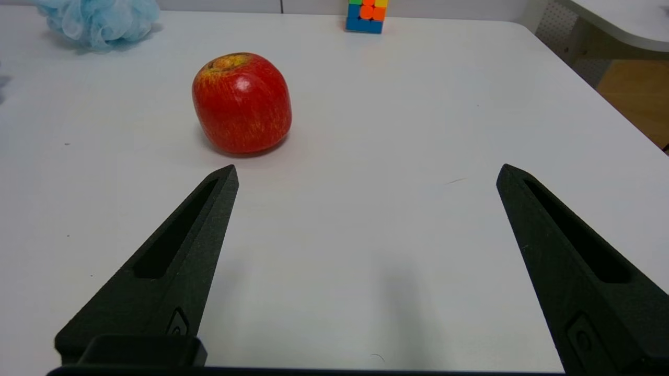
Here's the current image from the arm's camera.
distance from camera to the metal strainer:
Not found
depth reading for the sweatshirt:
No sweatshirt in view
3D dist the surface at (507, 147) to the surface at (404, 283):
181 millimetres
viewer distance to the red apple:
249 millimetres
